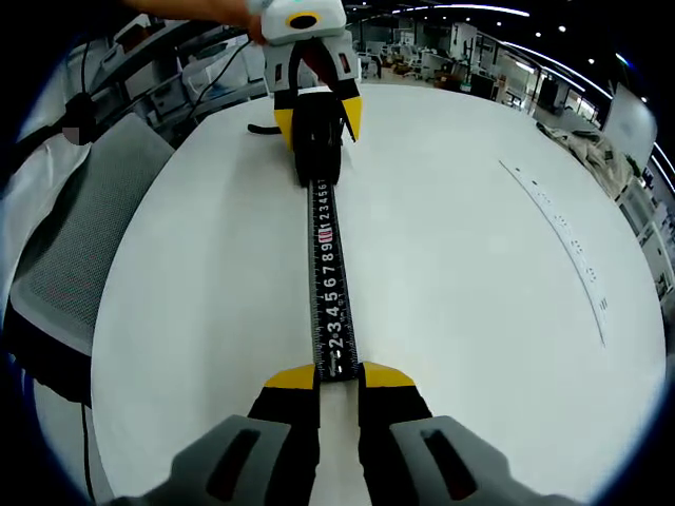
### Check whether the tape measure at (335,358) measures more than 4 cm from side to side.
no

